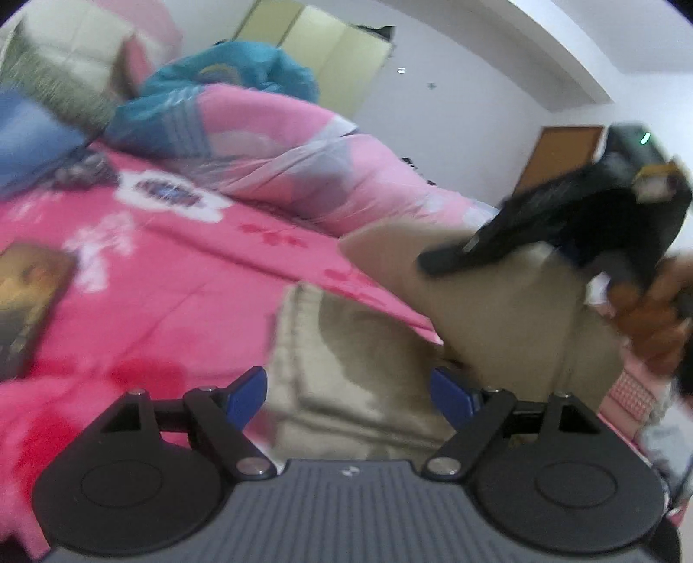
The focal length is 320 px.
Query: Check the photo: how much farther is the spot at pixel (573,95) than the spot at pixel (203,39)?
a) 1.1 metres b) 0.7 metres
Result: b) 0.7 metres
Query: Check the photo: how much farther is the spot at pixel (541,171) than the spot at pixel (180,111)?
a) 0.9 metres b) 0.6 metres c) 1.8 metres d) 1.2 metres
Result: c) 1.8 metres
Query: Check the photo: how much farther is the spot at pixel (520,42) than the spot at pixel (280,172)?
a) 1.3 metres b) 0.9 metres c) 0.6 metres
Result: a) 1.3 metres
